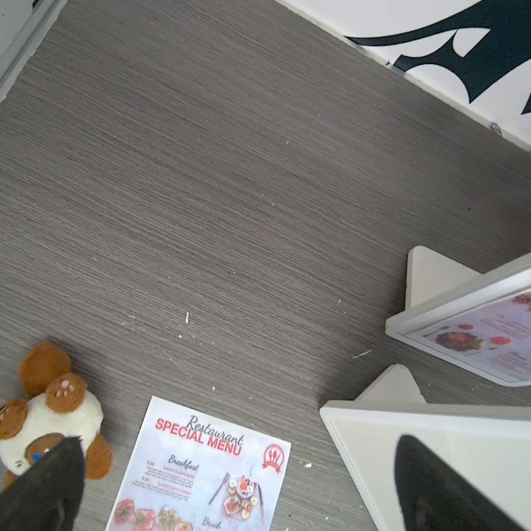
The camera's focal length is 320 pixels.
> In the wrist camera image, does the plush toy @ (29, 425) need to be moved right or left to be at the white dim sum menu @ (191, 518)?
right
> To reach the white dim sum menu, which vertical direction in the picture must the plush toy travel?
down
